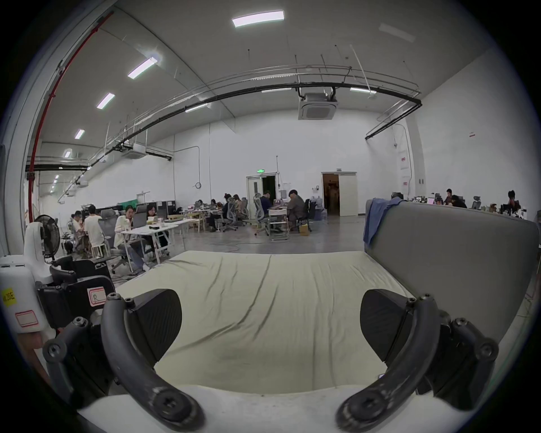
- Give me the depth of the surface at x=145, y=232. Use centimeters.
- 159 centimeters
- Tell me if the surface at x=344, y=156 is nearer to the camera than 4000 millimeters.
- no
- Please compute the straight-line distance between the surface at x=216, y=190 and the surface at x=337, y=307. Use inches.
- 314 inches
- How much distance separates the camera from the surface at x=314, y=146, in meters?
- 6.83 meters
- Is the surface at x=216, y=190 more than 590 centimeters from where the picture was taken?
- yes
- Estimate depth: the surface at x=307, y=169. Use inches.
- 277 inches
